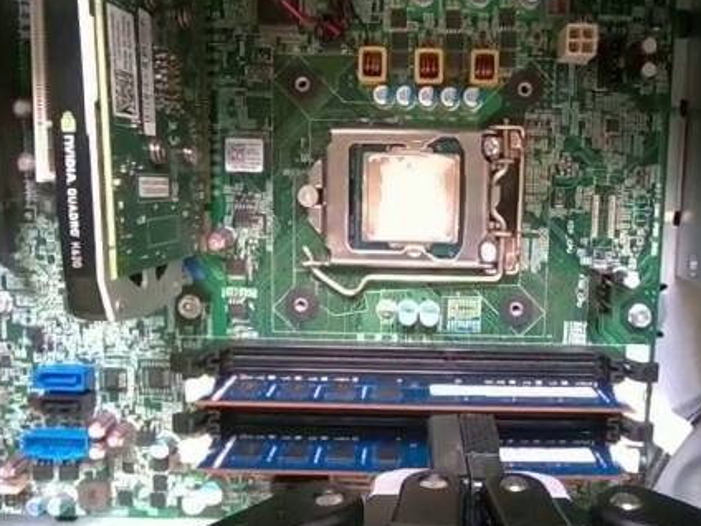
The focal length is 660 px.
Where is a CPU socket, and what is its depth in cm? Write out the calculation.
Location: (419, 204)
Edge pixels: (306, 213), (521, 208)
Span in pixels = √((521 - 306)² + (213 - 208)²) = 215 px
Real span ≈ 7.3 cm
Depth = focal length · real span / span in pixels = 660 · 7.3 / 215 = 22.4 cm
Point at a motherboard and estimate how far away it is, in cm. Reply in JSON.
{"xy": [328, 109], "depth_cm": 22.0}
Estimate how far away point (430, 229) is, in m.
0.221
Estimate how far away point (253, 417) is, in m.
0.222
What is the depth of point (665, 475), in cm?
24.7
